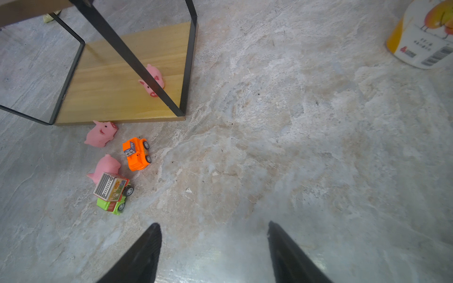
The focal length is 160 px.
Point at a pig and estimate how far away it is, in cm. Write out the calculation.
Pixel: (101, 134)
Edges: (95, 146), (106, 122)
Span in pixels = √((106 - 95)² + (146 - 122)²) = 26 px
True span ≈ 4.3 cm
Depth = focal length × true span / span in pixels = 160 × 4.3 / 26 = 26.5 cm
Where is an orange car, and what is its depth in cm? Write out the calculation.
Pixel: (136, 147)
Edges: (132, 138), (143, 168)
Span in pixels = √((143 - 132)² + (168 - 138)²) = 32 px
True span ≈ 4.6 cm
Depth = focal length × true span / span in pixels = 160 × 4.6 / 32 = 23.0 cm
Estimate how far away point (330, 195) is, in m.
0.179
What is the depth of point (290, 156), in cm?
20.1
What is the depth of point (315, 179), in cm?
18.7
